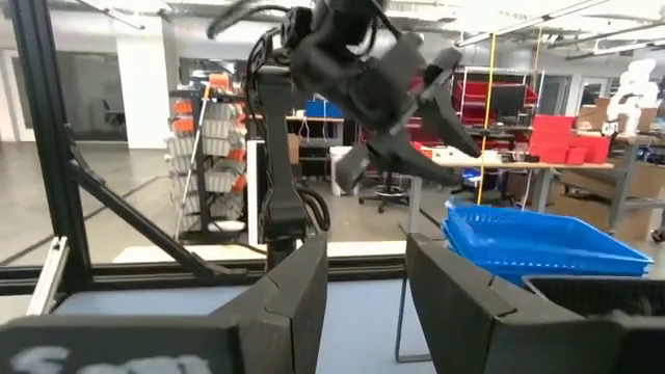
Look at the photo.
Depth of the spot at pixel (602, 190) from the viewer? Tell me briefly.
Depth: 299 cm.
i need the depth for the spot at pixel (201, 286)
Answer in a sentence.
The depth is 61 cm.
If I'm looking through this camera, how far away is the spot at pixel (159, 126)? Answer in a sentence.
It's 473 cm away.
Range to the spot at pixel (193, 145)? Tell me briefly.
Roughly 240 cm from the viewpoint.
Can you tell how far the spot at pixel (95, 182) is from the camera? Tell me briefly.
Around 54 cm.
